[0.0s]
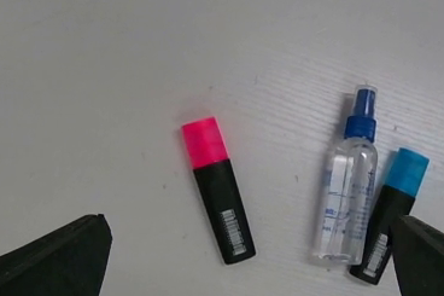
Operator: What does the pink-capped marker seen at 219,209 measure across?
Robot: 1.1 inches
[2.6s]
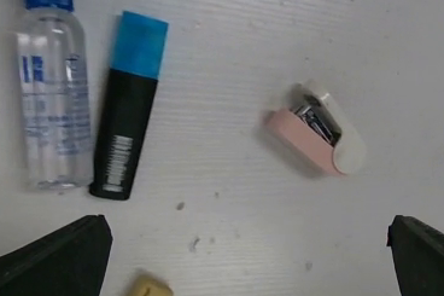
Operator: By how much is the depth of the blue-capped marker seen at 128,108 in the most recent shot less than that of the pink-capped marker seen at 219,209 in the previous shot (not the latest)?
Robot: 2.9 inches
